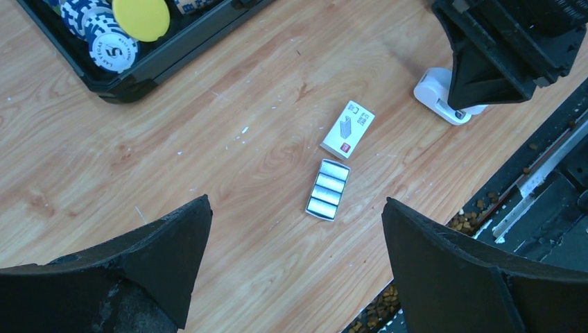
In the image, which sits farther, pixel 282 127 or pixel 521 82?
pixel 282 127

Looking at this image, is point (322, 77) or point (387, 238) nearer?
point (387, 238)

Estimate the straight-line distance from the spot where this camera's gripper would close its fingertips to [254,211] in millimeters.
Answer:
156

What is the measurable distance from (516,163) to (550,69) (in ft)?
0.539

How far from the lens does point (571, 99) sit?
34.7cm

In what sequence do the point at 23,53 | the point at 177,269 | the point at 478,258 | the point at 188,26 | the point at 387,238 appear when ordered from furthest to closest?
the point at 23,53 > the point at 188,26 > the point at 387,238 > the point at 177,269 > the point at 478,258

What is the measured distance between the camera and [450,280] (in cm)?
8.4

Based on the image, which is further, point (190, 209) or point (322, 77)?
point (322, 77)

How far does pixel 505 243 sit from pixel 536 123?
0.139m

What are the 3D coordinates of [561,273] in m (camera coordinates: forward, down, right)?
(0.062, 0.022, 0.055)

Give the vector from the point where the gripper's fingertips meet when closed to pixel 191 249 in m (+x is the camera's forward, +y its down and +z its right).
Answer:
(-0.029, 0.015, -0.042)

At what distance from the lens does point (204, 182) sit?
30.0cm

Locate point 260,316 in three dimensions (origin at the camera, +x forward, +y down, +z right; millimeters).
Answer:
(281, 139, -37)

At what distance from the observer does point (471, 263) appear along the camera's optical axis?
7.5 centimetres

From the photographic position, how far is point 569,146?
331 millimetres

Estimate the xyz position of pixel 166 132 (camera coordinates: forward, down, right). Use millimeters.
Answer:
(306, -37, -137)

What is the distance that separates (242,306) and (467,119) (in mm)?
292

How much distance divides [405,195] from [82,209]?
0.322 metres

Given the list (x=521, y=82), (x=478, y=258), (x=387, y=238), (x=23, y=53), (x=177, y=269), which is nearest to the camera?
(x=478, y=258)

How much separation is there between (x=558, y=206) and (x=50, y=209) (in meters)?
0.518

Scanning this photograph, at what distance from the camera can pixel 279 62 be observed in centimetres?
32.7

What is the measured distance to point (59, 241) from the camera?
0.925 feet

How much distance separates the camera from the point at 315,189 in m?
0.291

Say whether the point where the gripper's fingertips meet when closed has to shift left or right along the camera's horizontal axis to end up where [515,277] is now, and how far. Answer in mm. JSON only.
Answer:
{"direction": "right", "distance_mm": 45}

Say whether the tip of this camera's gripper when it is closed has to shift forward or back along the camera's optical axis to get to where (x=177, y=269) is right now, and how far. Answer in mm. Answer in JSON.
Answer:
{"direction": "back", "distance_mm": 42}

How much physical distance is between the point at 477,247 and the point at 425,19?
339mm

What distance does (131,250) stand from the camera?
82 mm
